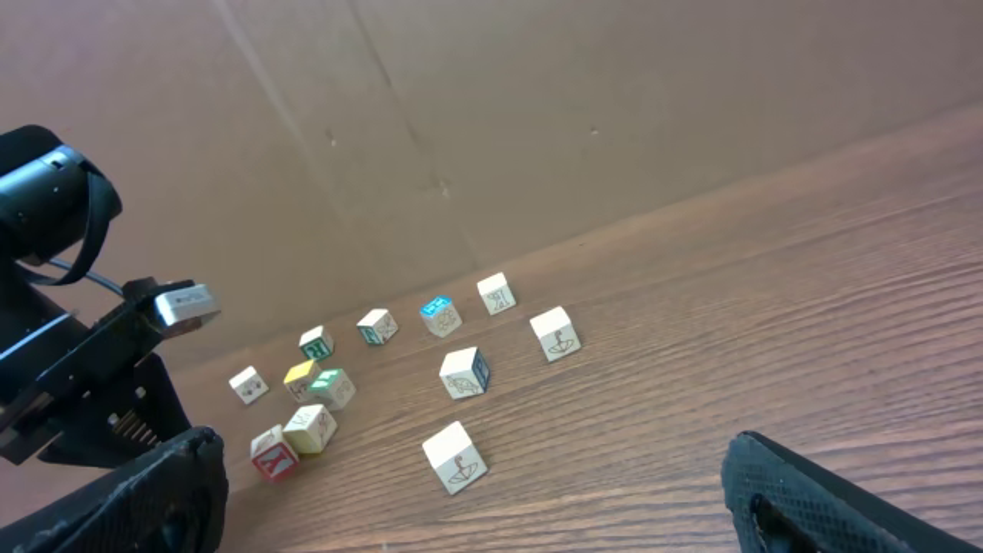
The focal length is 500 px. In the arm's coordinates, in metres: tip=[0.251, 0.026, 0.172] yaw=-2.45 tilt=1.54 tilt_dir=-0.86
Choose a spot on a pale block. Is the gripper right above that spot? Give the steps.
Pale block: at (458, 466)
Where the gripper would land: below the image
Error right in the image ~ -0.095 m
Error up in the image ~ 0.171 m
Image right, in the arm's axes = (cos(yaw), sin(yaw)) = (cos(-2.45), sin(-2.45)) = (-0.770, -0.638)
Image up, in the arm's axes = (-sin(yaw), cos(yaw)) = (0.638, -0.770)
Move = error right * image right + error up * image up = -0.095 * (-0.770, -0.638) + 0.171 * (0.638, -0.770) = (0.182, -0.071) m
Target = tip + move = (0.251, 0.026) + (0.182, -0.071) = (0.433, -0.045) m
Length of the move = sqrt(0.182**2 + (-0.071)**2) = 0.195 m
Lined up (within 0.02 m)? 0.195 >= 0.02, so no
